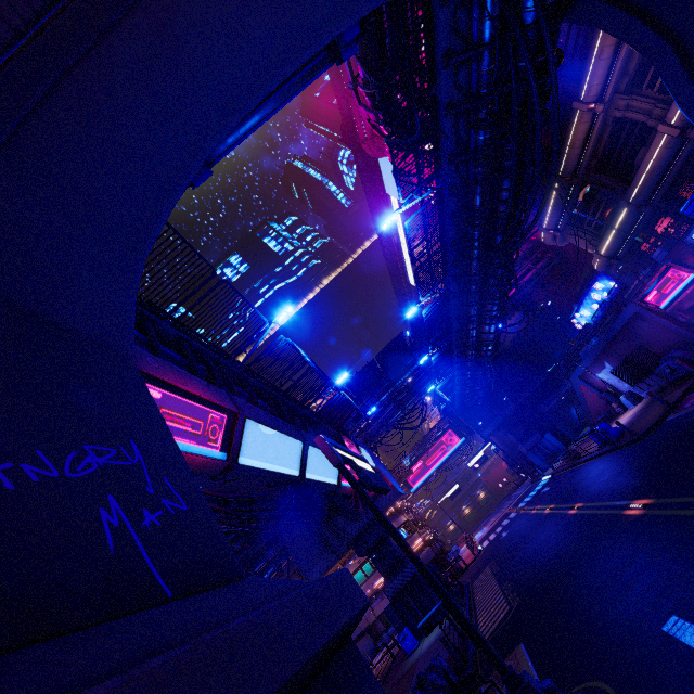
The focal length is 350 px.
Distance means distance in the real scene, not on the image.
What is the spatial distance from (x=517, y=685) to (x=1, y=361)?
9.45 metres

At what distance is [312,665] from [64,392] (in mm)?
3471

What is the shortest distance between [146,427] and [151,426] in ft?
0.35

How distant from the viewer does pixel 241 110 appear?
7.63 metres

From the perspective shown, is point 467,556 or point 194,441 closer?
point 194,441

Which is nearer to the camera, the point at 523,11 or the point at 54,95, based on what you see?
the point at 54,95

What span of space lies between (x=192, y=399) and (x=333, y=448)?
3883 mm

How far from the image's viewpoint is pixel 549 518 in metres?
21.3

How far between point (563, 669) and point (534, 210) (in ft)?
99.4

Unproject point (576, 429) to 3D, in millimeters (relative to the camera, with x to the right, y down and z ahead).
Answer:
(28193, 10198, 42656)

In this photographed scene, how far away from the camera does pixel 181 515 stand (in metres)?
3.66

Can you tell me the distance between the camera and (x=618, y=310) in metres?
23.2

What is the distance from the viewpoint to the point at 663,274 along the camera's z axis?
56.7ft

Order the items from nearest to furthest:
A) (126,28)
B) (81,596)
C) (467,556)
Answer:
1. (81,596)
2. (126,28)
3. (467,556)

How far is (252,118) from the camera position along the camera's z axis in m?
8.71

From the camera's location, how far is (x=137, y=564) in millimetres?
2773

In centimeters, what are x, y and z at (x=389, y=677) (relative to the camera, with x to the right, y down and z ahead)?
(269, 2077, 2183)

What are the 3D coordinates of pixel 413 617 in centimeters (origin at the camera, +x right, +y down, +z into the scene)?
(456, 1851, 2373)

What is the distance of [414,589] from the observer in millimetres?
24359

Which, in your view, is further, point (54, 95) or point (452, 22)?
point (452, 22)

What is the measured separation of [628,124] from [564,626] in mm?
24970

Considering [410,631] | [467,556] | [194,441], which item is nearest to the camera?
[194,441]

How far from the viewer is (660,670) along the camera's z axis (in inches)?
226
